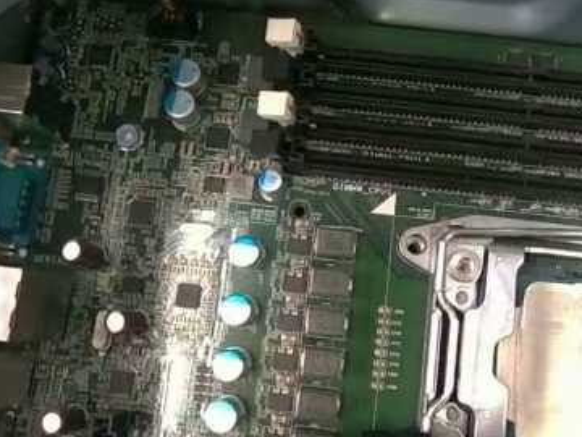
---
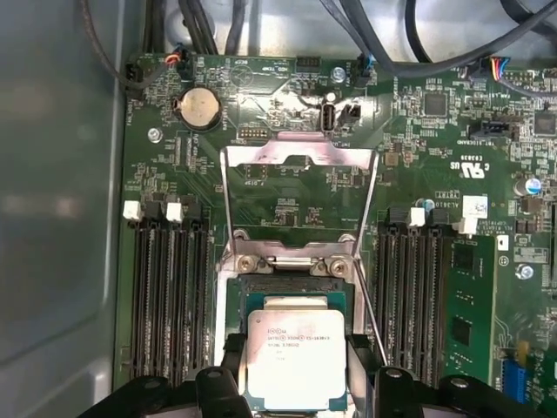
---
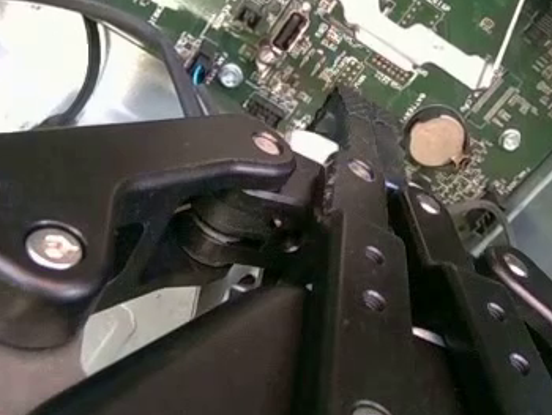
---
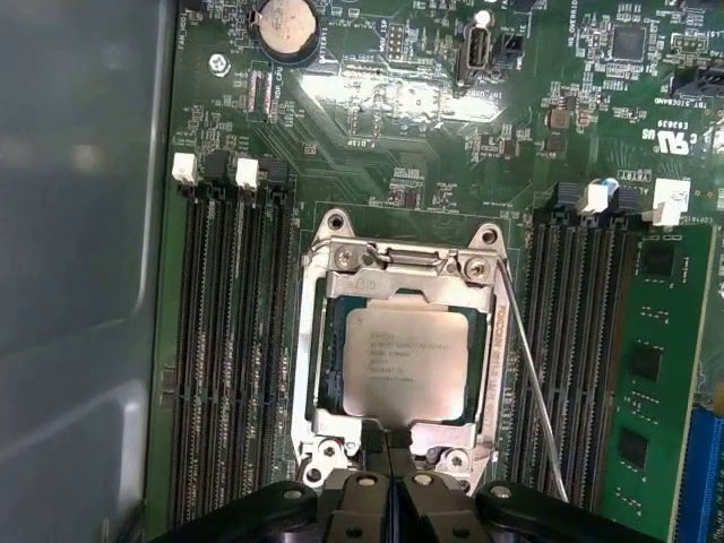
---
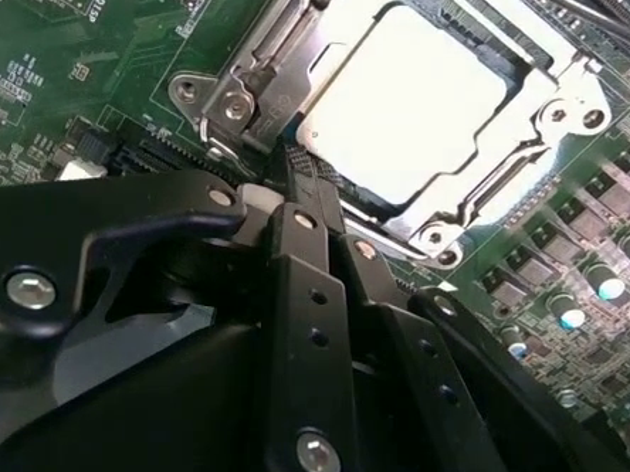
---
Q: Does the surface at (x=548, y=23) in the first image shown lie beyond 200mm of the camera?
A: nope
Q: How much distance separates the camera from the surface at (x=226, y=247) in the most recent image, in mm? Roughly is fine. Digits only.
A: 106
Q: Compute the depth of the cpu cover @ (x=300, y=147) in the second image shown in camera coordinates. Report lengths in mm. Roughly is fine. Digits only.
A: 131
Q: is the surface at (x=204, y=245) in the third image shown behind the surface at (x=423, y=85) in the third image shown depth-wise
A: nope
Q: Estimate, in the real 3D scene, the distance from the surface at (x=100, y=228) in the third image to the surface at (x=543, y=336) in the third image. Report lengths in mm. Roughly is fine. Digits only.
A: 76
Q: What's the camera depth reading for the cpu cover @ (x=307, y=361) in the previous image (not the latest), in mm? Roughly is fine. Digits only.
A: 162
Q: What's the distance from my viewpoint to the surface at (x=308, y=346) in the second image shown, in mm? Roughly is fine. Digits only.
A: 153
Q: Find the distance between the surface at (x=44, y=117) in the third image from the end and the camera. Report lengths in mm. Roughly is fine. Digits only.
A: 235
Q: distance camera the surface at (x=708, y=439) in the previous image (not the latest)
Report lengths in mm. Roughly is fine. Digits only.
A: 159
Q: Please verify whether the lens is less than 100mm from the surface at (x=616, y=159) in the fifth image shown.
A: nope
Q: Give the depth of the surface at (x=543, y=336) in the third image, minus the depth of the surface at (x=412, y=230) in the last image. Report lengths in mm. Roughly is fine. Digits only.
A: -60
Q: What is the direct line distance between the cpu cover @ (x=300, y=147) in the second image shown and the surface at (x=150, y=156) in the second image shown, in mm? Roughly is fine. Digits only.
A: 90
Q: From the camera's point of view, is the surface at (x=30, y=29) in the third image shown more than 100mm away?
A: yep
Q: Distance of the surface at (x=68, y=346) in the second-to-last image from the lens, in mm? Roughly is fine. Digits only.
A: 117
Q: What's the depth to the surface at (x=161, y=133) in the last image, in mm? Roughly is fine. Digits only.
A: 150
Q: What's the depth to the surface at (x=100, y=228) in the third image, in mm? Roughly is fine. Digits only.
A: 77
